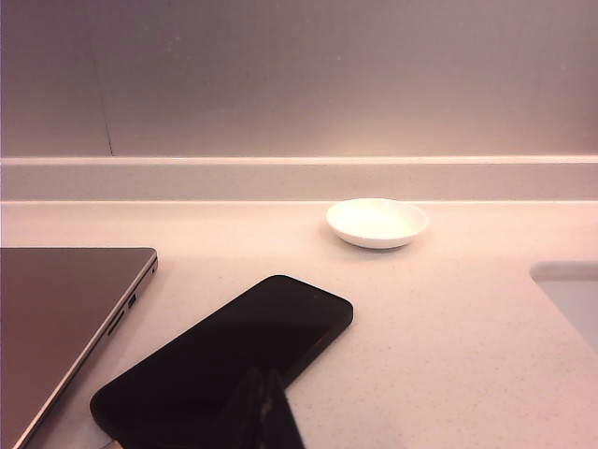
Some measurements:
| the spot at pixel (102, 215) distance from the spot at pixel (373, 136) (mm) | 329 |
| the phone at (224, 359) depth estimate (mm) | 260 |
